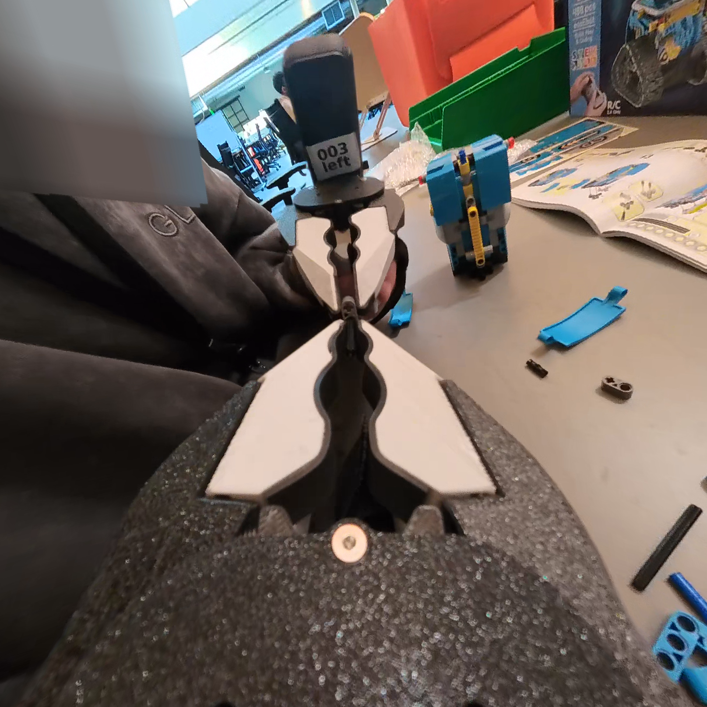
which of point (x=361, y=337) and point (x=281, y=511) does the camera see from farther away
Tell me briefly.
Answer:
Probably point (x=361, y=337).
Is point (x=574, y=76) nearer to the camera than point (x=680, y=511), or the other way round? Tell me briefly.
Answer:
Point (x=680, y=511).
Next: depth of point (x=504, y=269) minus depth of point (x=362, y=475). Tell me briefly.
Answer:
Point (x=504, y=269) is 4.5 in farther back.
depth of point (x=280, y=103)
Tell me briefly.
Answer:
It's roughly 98.2 in from the lens.
